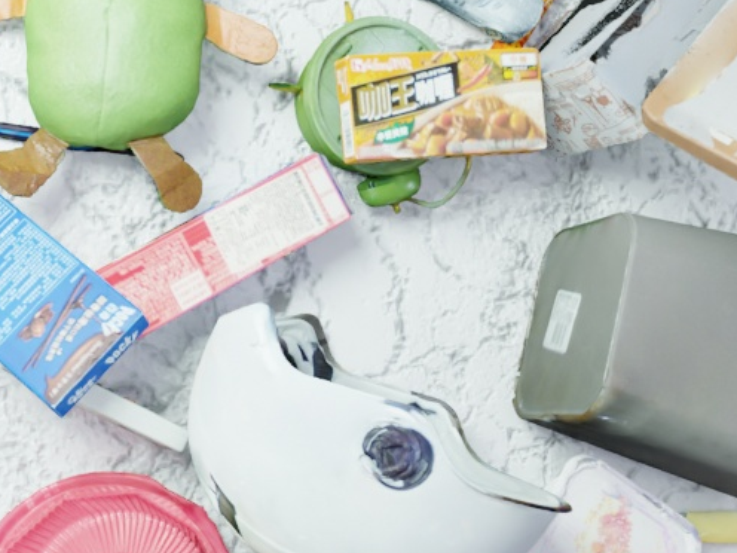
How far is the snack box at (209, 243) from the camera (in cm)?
96.8
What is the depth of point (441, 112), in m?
0.967
